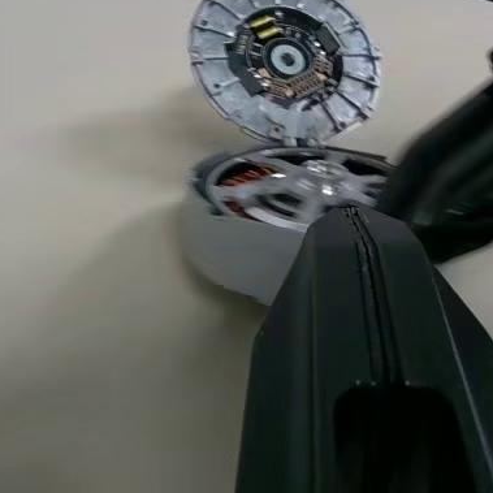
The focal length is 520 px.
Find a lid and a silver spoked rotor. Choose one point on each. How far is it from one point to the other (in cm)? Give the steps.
Lid: at (285, 60), depth ≈ 23.6 cm
Silver spoked rotor: at (279, 186), depth ≈ 17.2 cm
Difference across the image ≈ 5.8 cm
Depth difference = 23.6 - 17.2 = 6.4 cm
Straight-line distance = sqrt(difference across the image^2 + depth difference^2) = sqrt(5.8^2 + 6.4^2) = 8.6 cm
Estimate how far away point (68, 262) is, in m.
0.174
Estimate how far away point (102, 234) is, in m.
0.188
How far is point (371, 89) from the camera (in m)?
0.237
